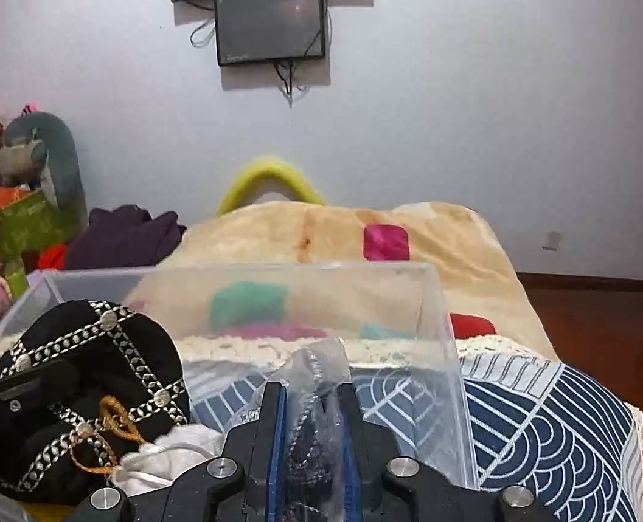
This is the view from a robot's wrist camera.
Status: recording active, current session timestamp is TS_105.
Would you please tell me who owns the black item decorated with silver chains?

Sorry, the photo can't show that.

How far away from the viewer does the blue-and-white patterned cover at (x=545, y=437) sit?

15cm.

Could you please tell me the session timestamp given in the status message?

The session timestamp is TS_105.

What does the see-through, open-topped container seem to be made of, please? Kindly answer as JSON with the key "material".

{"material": "clear plastic"}

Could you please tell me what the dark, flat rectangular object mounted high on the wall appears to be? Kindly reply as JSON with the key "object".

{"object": "a screen, such as a monitor or TV"}

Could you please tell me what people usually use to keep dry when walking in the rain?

An umbrella or a raincoat.

